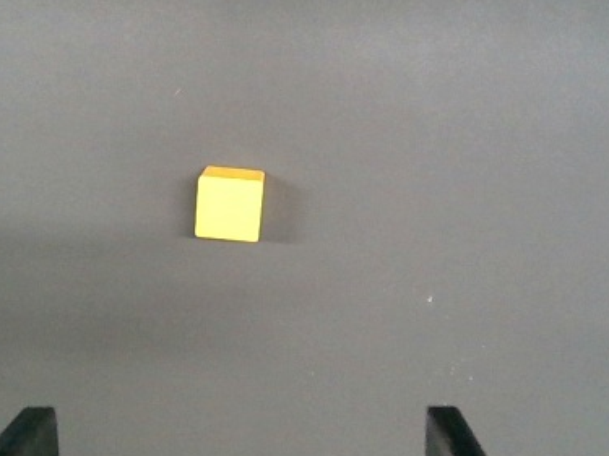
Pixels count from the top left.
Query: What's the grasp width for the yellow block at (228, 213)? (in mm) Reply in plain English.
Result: In reality, the yellow block at (228, 213) is 51 millimeters wide.
